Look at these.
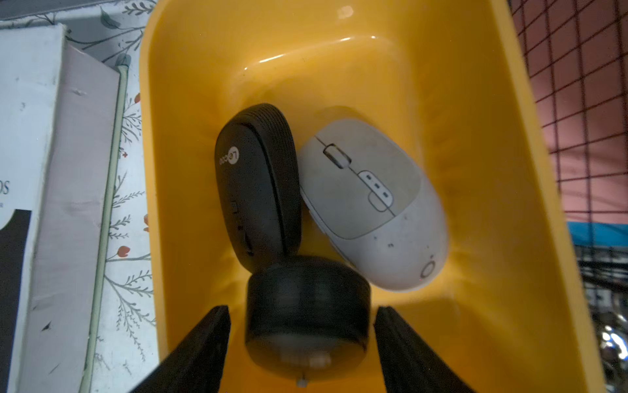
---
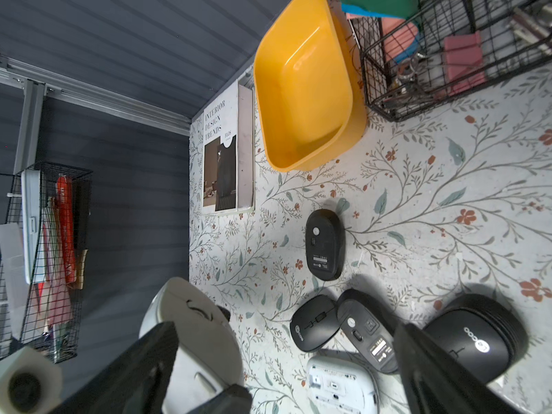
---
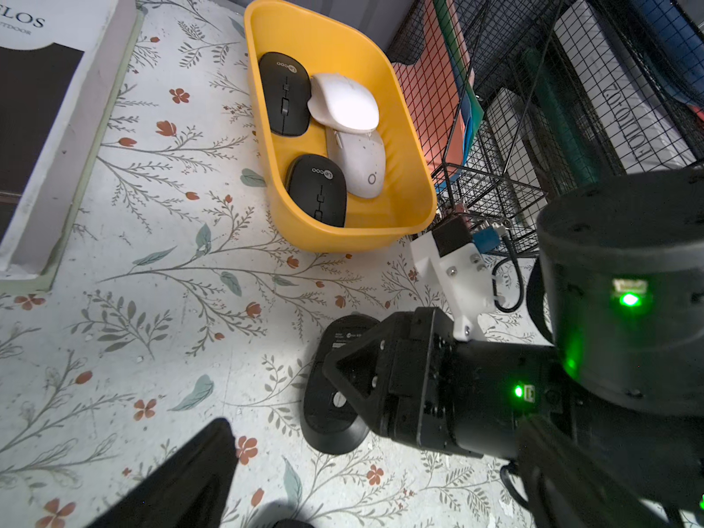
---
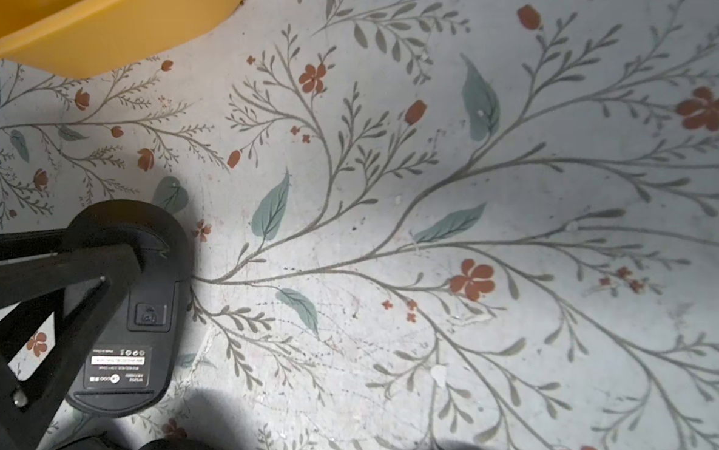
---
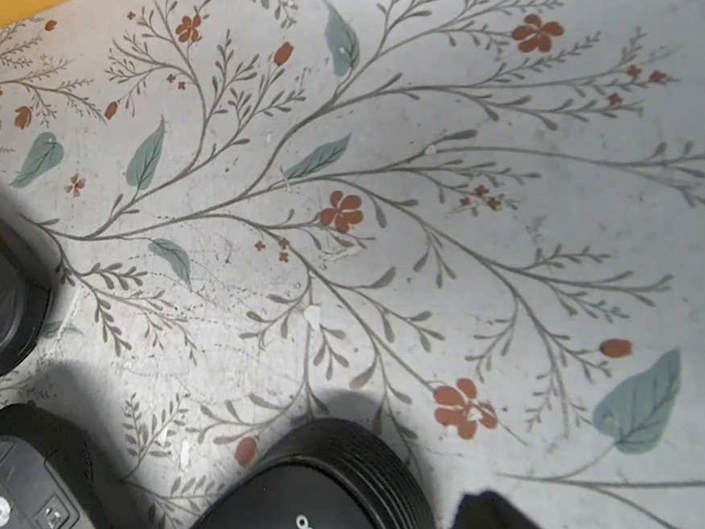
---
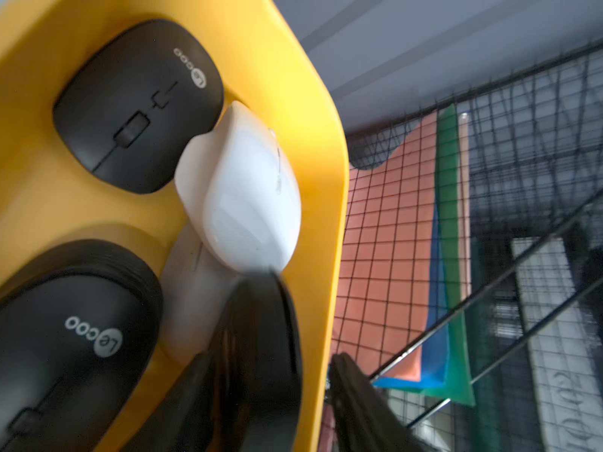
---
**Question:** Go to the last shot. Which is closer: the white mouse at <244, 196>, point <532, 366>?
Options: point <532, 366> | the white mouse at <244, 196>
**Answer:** the white mouse at <244, 196>

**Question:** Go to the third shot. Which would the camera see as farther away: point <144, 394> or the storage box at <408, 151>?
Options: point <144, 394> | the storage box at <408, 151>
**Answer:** the storage box at <408, 151>

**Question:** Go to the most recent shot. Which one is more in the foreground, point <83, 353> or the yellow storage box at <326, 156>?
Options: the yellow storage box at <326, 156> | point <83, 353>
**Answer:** point <83, 353>

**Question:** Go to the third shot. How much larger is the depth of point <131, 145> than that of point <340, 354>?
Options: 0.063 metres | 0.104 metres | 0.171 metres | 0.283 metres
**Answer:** 0.063 metres

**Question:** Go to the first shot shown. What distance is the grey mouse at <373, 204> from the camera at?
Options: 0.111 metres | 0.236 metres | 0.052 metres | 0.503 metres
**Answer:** 0.111 metres

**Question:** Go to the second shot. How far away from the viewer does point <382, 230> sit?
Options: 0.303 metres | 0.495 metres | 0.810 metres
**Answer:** 0.303 metres

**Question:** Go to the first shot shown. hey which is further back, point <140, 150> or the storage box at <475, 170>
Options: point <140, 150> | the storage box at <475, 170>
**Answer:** point <140, 150>

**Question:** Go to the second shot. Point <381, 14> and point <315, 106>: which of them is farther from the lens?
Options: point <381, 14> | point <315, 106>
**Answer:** point <315, 106>

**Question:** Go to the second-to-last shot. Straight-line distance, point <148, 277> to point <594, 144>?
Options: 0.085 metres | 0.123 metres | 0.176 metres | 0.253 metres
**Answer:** 0.176 metres

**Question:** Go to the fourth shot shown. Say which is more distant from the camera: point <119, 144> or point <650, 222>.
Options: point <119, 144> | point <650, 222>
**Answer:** point <119, 144>

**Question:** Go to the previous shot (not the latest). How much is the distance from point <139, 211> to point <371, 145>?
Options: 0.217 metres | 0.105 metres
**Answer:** 0.105 metres

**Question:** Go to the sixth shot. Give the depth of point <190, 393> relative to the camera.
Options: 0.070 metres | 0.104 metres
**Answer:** 0.070 metres

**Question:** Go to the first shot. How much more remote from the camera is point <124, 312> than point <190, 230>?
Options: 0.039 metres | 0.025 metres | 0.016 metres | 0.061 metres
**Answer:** 0.061 metres

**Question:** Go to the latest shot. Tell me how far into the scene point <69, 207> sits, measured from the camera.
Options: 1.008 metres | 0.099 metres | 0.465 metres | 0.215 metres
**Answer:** 0.099 metres

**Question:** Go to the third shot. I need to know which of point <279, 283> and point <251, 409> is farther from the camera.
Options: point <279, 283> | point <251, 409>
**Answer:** point <279, 283>

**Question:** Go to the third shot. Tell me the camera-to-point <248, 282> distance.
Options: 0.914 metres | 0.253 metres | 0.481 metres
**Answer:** 0.253 metres

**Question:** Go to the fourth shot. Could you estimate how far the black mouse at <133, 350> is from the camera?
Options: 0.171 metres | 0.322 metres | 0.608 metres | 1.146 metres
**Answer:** 0.171 metres

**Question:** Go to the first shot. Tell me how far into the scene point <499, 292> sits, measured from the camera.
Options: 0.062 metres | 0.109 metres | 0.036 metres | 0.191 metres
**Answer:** 0.109 metres

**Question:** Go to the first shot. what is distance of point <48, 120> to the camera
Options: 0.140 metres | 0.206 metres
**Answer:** 0.140 metres

